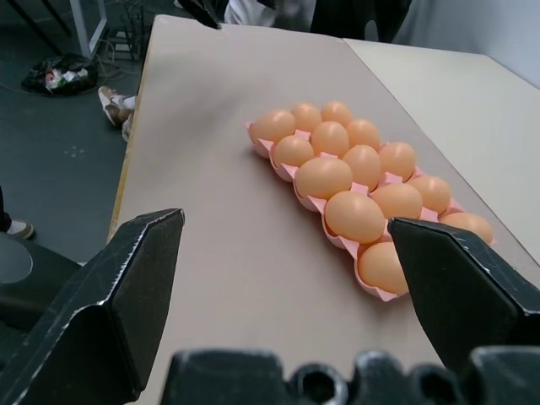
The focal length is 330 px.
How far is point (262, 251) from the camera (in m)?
0.268
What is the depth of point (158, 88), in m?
0.436
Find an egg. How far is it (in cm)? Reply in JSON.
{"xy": [325, 176], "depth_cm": 27.4}
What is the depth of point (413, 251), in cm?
8.9
